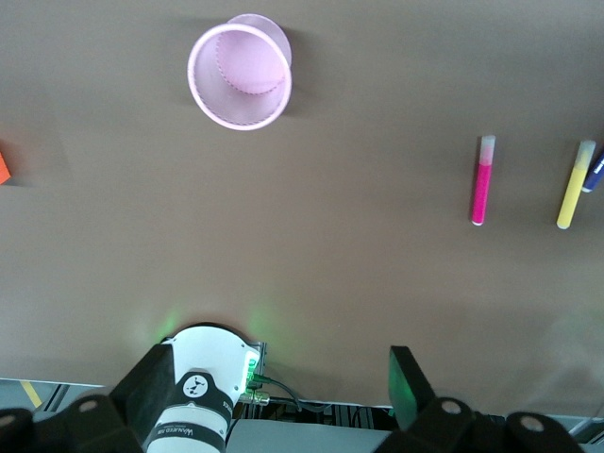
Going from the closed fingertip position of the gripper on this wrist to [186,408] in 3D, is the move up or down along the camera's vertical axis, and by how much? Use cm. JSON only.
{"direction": "down", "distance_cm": 21.3}

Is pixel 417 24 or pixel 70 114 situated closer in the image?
pixel 417 24

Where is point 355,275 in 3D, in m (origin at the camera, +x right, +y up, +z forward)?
(0.081, -0.072, 0.589)

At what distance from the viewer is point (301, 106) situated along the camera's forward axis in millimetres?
428

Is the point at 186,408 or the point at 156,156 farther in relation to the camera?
the point at 186,408

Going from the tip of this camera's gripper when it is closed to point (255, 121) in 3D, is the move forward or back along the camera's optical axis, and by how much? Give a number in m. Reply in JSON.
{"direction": "forward", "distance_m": 0.186}

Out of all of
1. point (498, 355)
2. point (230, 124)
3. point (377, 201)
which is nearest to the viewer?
point (230, 124)

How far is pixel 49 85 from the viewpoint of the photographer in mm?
415

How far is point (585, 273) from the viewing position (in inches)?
23.06

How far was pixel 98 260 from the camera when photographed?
0.57m

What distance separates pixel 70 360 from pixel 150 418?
30.18 inches

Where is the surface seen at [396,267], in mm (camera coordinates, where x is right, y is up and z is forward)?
(146, -59, 579)

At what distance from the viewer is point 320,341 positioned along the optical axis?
0.69m

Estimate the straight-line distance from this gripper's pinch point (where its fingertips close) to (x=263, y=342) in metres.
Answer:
0.56

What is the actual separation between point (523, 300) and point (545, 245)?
0.12 metres

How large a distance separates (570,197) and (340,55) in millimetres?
365

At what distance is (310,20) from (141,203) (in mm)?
325

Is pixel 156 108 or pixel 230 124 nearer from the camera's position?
pixel 230 124

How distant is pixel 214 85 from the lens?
373 millimetres

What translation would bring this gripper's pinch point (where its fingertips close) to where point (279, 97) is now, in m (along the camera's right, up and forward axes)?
(-0.013, 0.189, 0.185)

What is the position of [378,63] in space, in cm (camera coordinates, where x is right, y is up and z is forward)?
(8.2, 18.4, 40.0)

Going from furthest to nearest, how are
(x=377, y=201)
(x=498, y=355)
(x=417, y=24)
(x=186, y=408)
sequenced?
(x=498, y=355), (x=186, y=408), (x=377, y=201), (x=417, y=24)

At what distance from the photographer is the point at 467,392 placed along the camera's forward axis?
31.39 inches

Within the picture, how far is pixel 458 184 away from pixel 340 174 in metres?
0.16

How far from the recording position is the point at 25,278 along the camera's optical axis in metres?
0.60

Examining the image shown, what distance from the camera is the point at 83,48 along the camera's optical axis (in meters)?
0.39

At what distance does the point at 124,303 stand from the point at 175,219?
21.9 cm
